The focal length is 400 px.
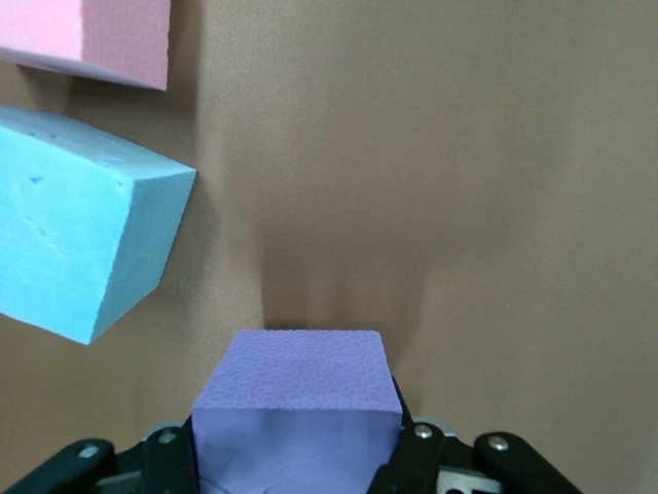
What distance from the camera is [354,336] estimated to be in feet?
0.526

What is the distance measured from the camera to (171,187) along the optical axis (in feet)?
0.499

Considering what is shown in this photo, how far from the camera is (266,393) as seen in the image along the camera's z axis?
11.6 centimetres

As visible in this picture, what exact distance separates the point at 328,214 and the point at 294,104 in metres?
0.050

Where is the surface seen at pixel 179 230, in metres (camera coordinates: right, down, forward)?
(-0.070, -0.009, 0.183)

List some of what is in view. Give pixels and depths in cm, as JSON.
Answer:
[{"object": "purple block", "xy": [296, 396], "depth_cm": 11.5}, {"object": "light blue block", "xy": [88, 247], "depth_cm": 12.7}, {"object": "pink block", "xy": [93, 36], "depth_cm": 11.7}]

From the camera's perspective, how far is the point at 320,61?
0.543 ft

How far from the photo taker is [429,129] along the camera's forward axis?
0.173 metres

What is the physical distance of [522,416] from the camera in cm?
21.2

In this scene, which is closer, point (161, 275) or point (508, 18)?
point (508, 18)

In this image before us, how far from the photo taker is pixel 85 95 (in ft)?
0.551

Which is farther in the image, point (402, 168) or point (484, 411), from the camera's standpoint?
point (484, 411)

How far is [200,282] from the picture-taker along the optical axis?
18.9 centimetres

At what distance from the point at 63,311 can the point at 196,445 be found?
65 mm

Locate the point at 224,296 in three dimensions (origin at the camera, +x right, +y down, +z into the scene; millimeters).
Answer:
(-51, 23, 191)

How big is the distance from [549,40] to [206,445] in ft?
0.648

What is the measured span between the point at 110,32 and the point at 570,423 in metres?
0.273

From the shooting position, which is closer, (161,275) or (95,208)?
(95,208)
